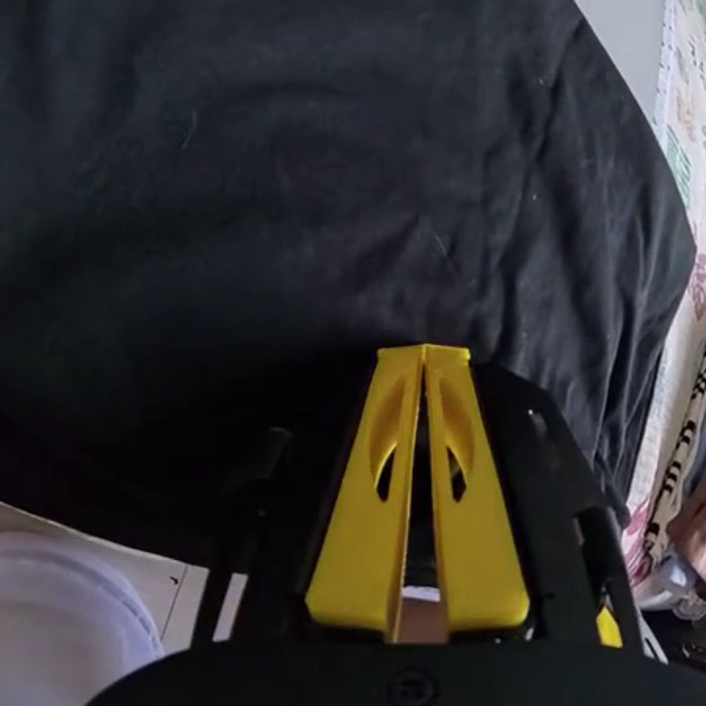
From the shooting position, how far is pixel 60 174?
0.108 metres

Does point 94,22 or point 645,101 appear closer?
point 94,22

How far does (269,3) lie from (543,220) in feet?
0.612

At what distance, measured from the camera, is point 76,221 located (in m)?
0.114

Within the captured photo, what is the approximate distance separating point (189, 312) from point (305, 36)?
0.374ft

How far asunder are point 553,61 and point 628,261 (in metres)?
0.166

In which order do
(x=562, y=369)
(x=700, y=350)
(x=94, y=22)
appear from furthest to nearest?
(x=700, y=350) > (x=562, y=369) > (x=94, y=22)

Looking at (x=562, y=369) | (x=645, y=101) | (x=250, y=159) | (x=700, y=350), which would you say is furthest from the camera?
(x=700, y=350)

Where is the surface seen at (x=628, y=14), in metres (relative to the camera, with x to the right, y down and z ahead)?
(0.305, -0.399, 0.351)

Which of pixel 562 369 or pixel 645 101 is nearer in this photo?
pixel 562 369

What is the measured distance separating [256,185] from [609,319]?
260mm

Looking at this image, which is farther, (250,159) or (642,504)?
(642,504)

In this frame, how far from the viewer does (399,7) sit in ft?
0.545

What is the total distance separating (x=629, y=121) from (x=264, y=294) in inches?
12.74

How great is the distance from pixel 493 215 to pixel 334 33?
11.7 centimetres

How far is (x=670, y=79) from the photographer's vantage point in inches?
17.39

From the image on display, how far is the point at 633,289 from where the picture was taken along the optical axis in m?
0.306

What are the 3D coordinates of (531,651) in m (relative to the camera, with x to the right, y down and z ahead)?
(0.022, 0.041, 0.048)

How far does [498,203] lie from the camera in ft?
0.698

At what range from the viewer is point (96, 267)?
4.66 inches

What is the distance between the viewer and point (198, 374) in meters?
0.137

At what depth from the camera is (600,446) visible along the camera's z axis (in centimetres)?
30.2

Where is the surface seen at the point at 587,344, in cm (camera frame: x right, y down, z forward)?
(15.7, -0.5, 26.8)
